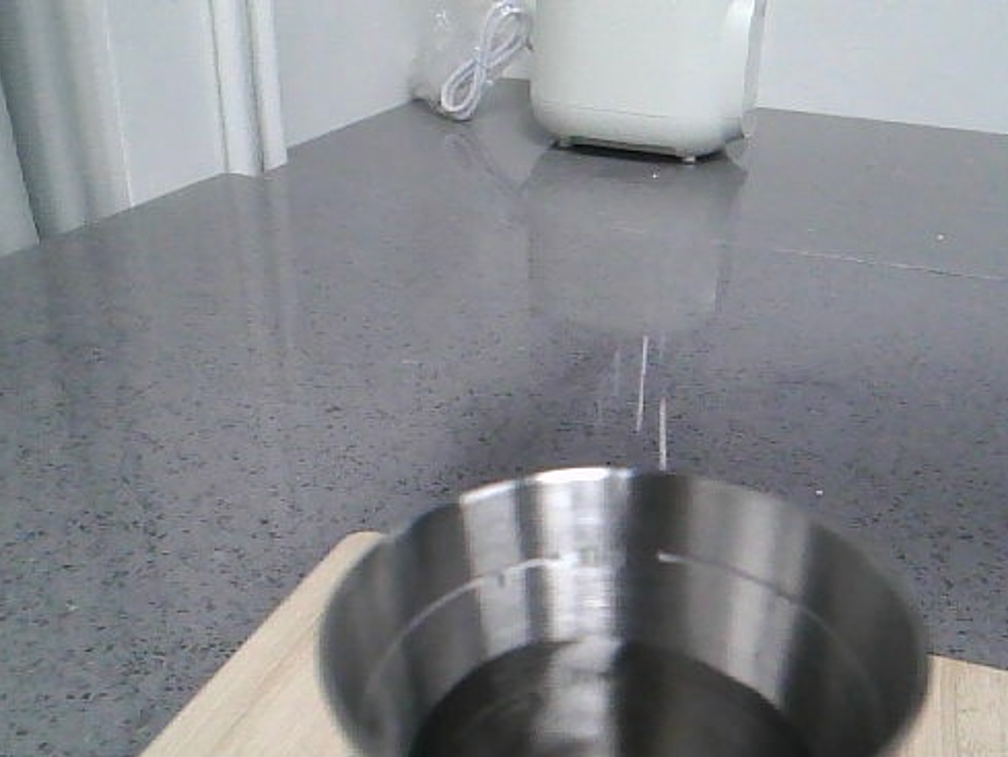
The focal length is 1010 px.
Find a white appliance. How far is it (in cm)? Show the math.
Pixel: (631, 73)
Opposite edges: (532, 80), (755, 80)
Apparent span = 755 − 532 = 223 px
Physical span ≈ 20.6 cm
Depth = focal length × physical span ÷ apparent span = 1010 × 20.6 ÷ 223 = 93.3 cm
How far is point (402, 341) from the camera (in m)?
0.540
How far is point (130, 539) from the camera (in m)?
0.361
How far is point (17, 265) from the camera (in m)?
0.585
